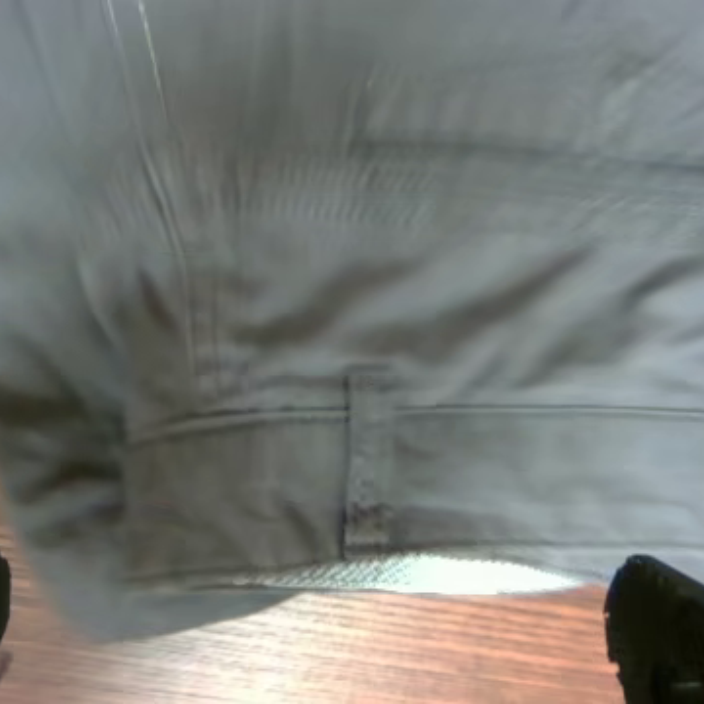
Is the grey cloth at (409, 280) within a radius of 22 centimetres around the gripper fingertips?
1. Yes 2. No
1. Yes
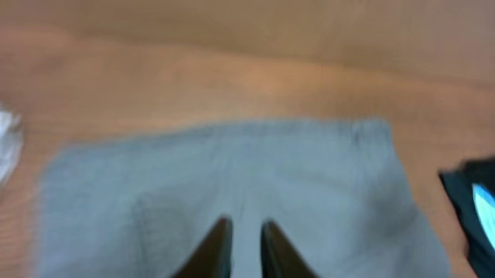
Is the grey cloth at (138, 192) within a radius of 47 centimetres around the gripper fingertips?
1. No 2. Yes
2. Yes
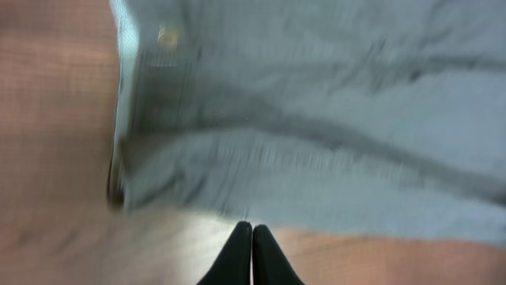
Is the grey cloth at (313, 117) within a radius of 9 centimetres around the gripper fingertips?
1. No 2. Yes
1. No
